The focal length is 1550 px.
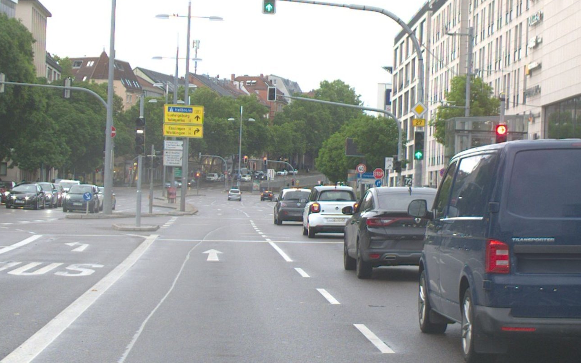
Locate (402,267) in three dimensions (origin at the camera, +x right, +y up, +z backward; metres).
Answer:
(1.86, -1.42, -25.80)

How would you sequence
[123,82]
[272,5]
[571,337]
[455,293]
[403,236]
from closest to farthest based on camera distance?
[571,337] < [455,293] < [403,236] < [272,5] < [123,82]

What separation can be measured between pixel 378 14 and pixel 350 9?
89 cm

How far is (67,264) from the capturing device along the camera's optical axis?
100 ft

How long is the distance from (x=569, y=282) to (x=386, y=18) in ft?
121

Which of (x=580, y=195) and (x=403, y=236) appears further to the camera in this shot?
(x=403, y=236)

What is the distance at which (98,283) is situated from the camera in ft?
82.0

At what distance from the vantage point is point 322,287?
81.6 feet

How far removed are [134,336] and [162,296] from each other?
590 cm

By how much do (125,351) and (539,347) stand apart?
4.04 m

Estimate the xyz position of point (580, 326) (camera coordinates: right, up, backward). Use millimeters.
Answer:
(2346, -1162, -12612)

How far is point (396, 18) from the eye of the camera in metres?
49.1

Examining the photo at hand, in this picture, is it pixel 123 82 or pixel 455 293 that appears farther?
pixel 123 82

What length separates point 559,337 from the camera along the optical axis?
12.5 m

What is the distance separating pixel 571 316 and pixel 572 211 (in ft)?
2.76

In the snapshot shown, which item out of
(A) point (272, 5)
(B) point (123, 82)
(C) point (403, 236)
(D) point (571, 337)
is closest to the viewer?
(D) point (571, 337)

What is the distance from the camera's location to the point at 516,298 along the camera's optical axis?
1267cm

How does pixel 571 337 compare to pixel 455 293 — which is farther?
pixel 455 293

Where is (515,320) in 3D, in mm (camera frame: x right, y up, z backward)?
(1822, -1117, -12601)

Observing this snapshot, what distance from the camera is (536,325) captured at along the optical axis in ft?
41.4

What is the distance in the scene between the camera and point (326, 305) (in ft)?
68.3

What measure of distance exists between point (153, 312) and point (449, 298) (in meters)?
5.08

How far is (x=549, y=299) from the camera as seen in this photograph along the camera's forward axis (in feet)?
41.4
